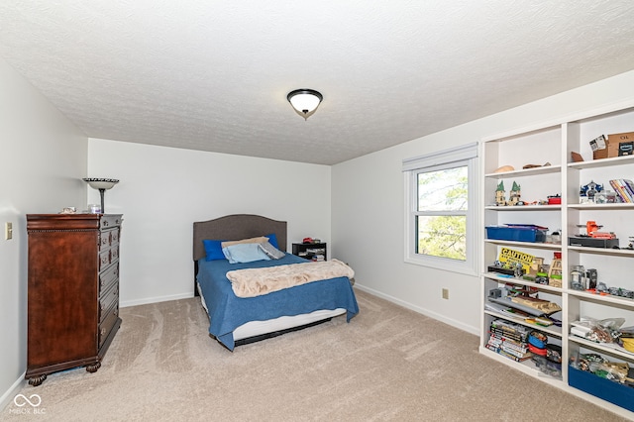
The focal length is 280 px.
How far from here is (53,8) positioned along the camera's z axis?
145 centimetres

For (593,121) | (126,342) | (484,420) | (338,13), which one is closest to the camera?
(338,13)

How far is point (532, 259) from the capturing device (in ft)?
8.71

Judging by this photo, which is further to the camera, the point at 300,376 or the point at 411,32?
the point at 300,376

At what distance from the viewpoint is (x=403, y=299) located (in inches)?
161

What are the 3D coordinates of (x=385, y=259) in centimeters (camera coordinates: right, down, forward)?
(107, 75, 444)

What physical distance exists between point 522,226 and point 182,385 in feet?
10.5

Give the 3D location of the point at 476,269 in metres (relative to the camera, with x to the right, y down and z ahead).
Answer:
(1.78, 0.66, 3.17)

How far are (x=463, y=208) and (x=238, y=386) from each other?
3051mm

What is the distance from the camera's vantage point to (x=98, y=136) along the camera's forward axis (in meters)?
3.84

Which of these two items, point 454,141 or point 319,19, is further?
point 454,141

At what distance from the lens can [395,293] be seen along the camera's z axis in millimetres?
4230

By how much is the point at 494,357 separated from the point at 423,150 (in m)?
2.47

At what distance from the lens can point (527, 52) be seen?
184 centimetres

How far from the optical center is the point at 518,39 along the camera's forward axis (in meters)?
1.70

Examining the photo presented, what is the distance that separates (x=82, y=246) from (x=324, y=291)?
7.53ft

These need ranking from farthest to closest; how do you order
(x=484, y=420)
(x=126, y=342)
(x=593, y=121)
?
(x=126, y=342) > (x=593, y=121) > (x=484, y=420)

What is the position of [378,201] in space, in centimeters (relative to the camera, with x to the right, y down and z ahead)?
(99, -15, 457)

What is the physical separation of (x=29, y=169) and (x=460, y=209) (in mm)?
4279

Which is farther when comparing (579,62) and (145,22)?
(579,62)

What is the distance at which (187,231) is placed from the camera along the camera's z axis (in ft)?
14.8

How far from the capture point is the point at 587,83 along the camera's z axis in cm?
229

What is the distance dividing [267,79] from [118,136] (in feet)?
9.19
